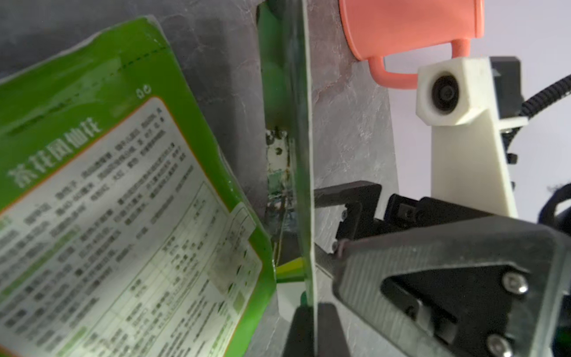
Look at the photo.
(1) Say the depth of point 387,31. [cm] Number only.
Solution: 25.8
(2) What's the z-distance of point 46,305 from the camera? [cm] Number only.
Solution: 8.7
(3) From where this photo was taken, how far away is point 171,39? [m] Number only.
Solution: 0.125
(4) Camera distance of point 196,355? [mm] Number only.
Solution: 129
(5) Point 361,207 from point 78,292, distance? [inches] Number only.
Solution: 5.0
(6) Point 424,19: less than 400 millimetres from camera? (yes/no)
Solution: Yes.
